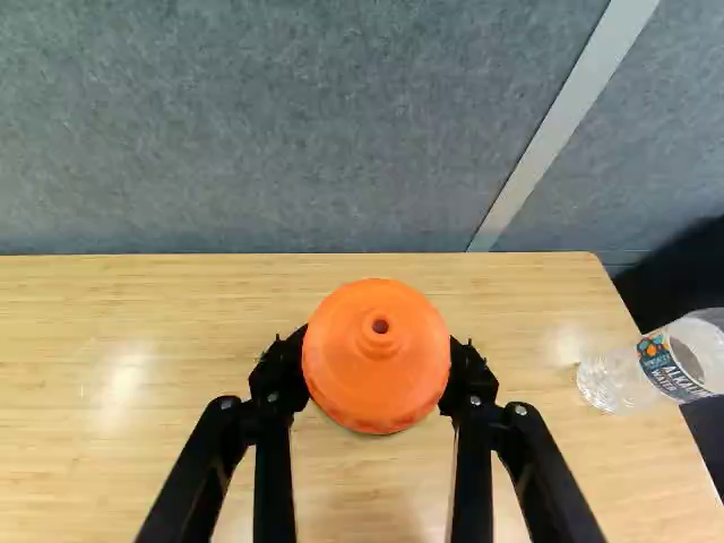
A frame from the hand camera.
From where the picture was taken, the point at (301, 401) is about 0.14 m away.
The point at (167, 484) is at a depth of 0.09 m.
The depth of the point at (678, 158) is 0.32 m.
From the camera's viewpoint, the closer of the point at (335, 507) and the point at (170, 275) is the point at (335, 507).
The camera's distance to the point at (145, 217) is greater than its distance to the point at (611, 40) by 0.14 m.
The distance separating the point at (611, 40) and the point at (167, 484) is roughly 0.40 m.
